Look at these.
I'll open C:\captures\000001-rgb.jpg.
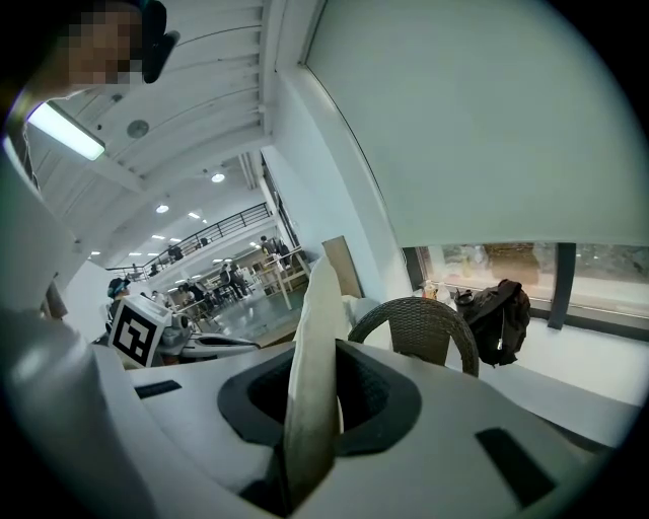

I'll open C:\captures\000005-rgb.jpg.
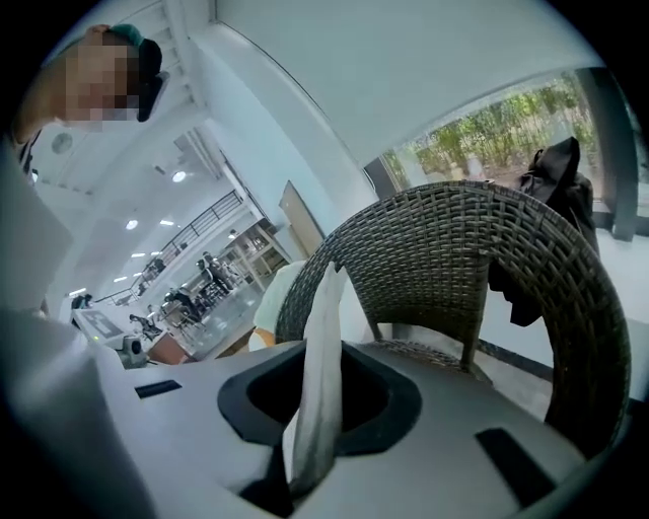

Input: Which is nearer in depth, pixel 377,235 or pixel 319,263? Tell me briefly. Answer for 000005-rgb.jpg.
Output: I'd say pixel 377,235.
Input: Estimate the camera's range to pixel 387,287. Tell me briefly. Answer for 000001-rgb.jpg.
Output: Pixel 387,287 sits about 40.8 inches away.
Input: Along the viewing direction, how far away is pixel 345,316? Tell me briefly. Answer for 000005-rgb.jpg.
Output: I'd say 25.2 inches.
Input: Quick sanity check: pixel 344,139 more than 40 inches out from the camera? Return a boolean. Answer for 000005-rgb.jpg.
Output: False
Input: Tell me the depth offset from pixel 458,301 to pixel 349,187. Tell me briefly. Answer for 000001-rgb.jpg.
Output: Something like 14.7 inches.
